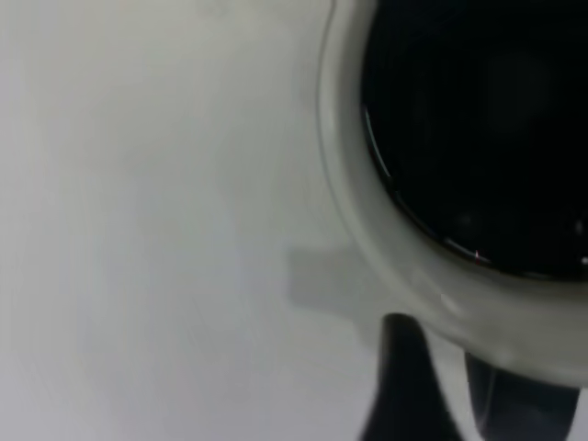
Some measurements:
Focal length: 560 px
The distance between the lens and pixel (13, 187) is 23.9 centimetres.
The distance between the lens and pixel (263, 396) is 23.3 centimetres.
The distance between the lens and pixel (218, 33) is 19.3 centimetres.
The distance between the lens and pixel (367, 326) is 21.4 centimetres.
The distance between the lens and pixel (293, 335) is 22.4 centimetres.
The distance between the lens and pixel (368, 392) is 22.3 centimetres.
